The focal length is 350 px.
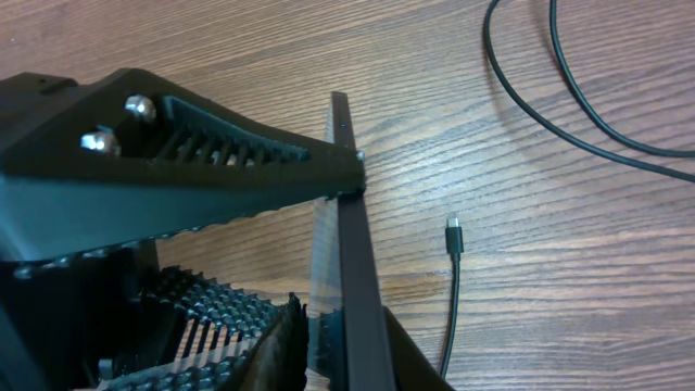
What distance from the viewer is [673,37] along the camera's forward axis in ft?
0.867

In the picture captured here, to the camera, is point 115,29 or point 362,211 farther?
point 115,29

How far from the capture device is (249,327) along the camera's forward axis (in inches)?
5.45

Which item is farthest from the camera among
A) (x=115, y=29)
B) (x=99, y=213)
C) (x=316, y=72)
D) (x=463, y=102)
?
(x=115, y=29)

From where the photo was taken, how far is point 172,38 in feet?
1.167

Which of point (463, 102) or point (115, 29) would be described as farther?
point (115, 29)

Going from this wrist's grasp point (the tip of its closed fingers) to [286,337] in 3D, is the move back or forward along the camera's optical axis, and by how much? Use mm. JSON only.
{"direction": "back", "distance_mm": 22}

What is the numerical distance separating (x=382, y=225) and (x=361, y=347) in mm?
228

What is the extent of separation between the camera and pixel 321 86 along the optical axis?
316 mm

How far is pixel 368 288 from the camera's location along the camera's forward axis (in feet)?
0.233

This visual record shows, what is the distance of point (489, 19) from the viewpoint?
29.2cm

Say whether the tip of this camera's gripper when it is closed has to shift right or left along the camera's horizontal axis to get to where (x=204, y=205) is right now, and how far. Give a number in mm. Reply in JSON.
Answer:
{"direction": "left", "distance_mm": 30}

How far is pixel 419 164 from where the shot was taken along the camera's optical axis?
0.288 meters

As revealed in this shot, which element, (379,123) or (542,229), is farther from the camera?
(379,123)

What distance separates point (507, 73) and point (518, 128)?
47 millimetres

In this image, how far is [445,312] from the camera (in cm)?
26.8

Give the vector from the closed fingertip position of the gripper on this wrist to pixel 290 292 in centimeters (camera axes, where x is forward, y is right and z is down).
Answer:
(18.4, -4.2, 4.3)

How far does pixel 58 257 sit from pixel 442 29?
31.2cm

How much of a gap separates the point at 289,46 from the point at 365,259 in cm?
29.8

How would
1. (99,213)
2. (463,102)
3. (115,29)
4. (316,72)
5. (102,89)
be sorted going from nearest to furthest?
(99,213), (102,89), (463,102), (316,72), (115,29)

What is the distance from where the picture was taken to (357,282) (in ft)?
0.236

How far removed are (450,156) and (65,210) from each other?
26.1 cm

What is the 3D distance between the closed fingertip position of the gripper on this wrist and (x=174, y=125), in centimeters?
7.3

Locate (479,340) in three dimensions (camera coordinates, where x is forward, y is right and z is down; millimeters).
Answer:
(261, 101, 109)

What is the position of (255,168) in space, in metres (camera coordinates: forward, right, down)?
(0.081, -0.020, -0.006)

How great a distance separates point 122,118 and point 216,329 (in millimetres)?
90

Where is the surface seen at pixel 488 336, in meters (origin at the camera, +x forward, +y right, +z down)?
(0.260, 0.107, 0.106)
